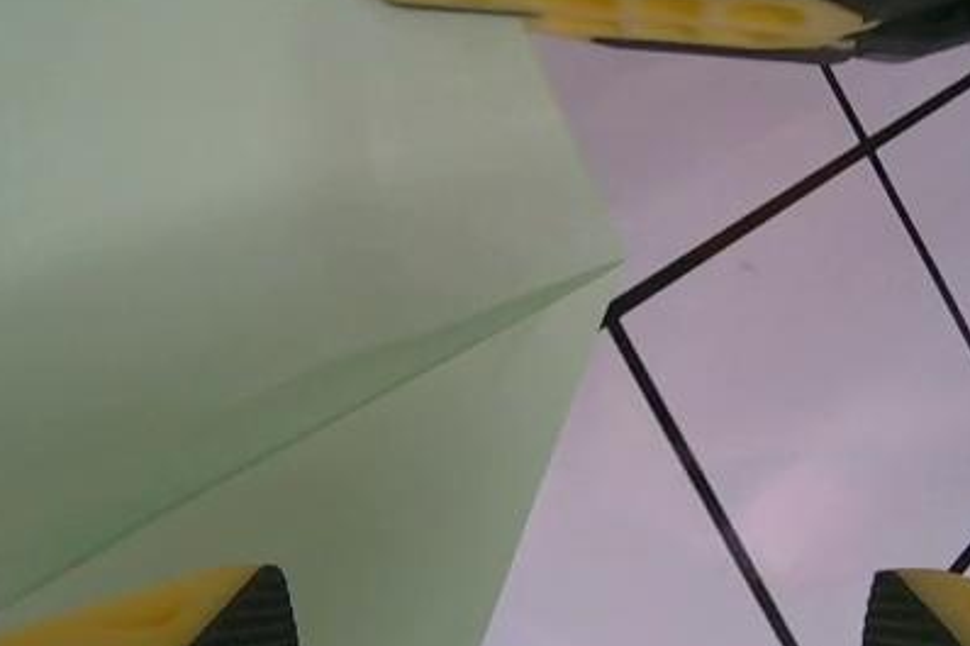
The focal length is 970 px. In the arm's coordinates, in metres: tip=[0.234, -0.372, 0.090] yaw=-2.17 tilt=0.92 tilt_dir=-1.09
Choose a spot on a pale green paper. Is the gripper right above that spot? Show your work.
Pale green paper: at (145, 196)
Where the gripper would land: (321, 596)
Error right in the picture ≈ -0.040 m
Error up in the picture ≈ 0.046 m
Picture right, in the arm's axes = (cos(yaw), sin(yaw)) = (cos(-2.17), sin(-2.17)) = (-0.564, -0.826)
Picture up, in the arm's axes = (-sin(yaw), cos(yaw)) = (0.826, -0.564)
Move = error right × picture right + error up × picture up = -0.040 × (-0.564, -0.826) + 0.046 × (0.826, -0.564) = (0.061, 0.007) m
Goal = tip + move = (0.234, -0.372) + (0.061, 0.007) = (0.295, -0.365) m
Distance to move = √(0.061² + 0.007²) = 0.061 m
Lined up (within 0.02 m)? 0.061 ≥ 0.02, so no
